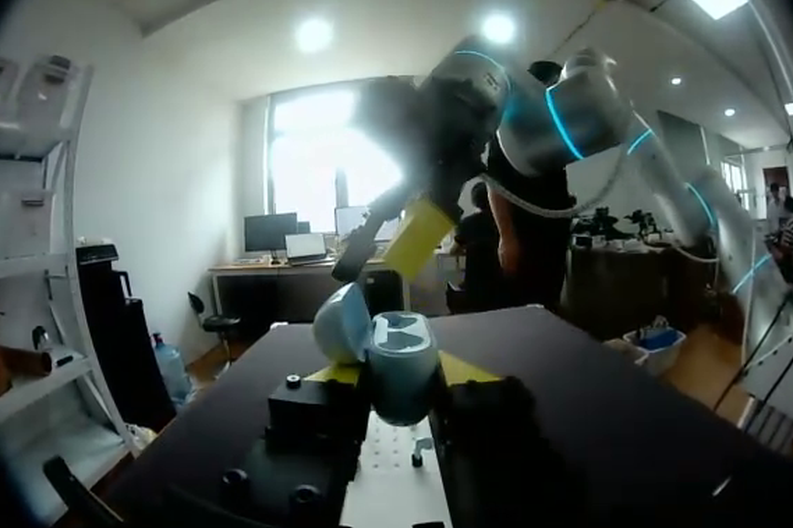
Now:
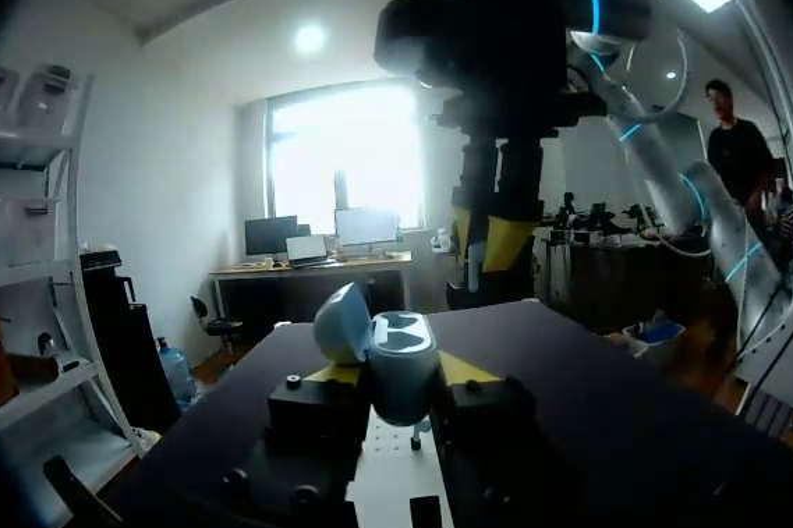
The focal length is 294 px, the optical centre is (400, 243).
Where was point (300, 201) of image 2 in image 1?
[300, 198]
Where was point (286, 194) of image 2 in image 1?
[286, 191]
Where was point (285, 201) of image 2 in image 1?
[285, 198]
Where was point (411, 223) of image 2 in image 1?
hidden
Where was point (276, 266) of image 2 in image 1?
[275, 264]
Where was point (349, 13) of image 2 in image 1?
[354, 10]
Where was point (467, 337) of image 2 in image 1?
[469, 340]
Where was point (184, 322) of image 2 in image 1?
[181, 318]
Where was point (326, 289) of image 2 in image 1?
[326, 288]
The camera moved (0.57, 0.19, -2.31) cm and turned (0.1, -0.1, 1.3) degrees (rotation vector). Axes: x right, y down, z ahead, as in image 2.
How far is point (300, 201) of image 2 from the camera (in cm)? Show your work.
Same point in image 1: (300, 198)
Lens distortion: small
Without the rotation = (300, 198) rotated by (-0.1, 0.1, -1.3) degrees = (300, 201)
Disparity in x = 300 − 300 = 0 px, too small to triangulate
Depth ≈ 289.5 cm
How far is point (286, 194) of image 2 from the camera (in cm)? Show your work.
Same point in image 1: (286, 191)
Lens distortion: too large to triangulate
Depth ≈ 288.9 cm
